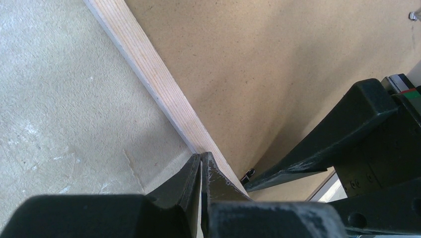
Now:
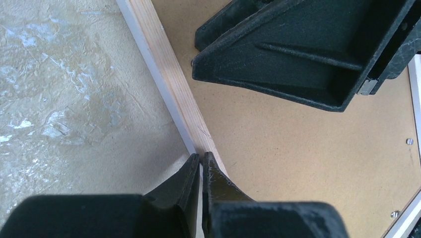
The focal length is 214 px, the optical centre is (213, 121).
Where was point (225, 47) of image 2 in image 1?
moved
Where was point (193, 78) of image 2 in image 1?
moved
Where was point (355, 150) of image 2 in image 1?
[339, 18]
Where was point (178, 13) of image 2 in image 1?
out of view
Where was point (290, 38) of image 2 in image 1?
out of view
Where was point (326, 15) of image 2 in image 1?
out of view
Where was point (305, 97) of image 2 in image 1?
moved
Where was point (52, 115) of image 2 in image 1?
out of view
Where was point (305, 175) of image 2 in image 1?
[268, 40]
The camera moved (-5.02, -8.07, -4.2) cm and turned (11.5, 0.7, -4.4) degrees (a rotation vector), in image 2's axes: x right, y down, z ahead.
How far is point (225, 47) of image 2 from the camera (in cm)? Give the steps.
Match in image 1: it moved, so can't triangulate
Depth ~ 10.1 cm
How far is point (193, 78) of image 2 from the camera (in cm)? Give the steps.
Match in image 1: it moved, so can't triangulate
Depth ~ 11.2 cm
